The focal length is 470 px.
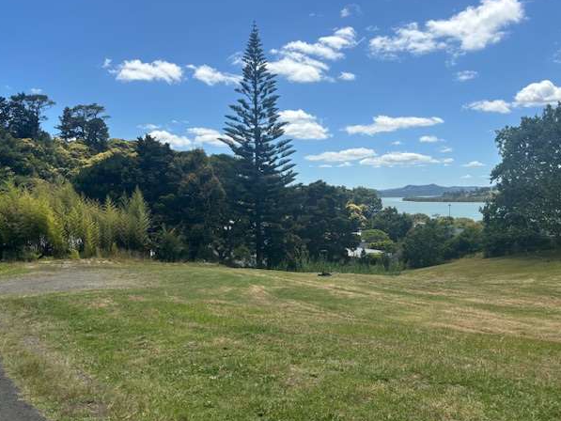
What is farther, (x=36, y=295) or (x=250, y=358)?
(x=36, y=295)

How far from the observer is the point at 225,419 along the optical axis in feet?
12.8

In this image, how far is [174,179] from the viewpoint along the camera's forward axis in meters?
28.4

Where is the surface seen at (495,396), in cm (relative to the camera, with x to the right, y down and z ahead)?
(212, 183, 460)

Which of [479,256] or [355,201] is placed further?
[355,201]

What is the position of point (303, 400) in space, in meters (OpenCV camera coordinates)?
(0.21, 1.76, 4.31)

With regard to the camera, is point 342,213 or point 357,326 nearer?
point 357,326

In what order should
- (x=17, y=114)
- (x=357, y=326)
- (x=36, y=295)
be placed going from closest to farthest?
(x=357, y=326) → (x=36, y=295) → (x=17, y=114)

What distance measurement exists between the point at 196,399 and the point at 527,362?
444 centimetres

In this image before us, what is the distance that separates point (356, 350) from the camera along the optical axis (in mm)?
6339

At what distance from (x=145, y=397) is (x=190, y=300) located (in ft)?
20.6

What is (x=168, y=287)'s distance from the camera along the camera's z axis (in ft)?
41.7

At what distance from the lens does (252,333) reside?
23.6ft

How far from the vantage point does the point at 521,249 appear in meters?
37.4

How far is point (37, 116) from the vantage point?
61918 millimetres

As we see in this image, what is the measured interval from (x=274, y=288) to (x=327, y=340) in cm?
676

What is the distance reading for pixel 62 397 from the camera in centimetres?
434

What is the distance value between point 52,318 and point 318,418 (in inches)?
251

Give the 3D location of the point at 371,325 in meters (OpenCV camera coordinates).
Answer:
(1.71, 2.16, 8.76)

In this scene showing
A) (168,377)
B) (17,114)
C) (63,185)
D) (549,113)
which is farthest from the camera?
(17,114)

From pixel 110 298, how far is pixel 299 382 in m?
6.71

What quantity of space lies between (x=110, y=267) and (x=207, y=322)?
10413 millimetres

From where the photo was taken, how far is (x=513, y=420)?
4.00m
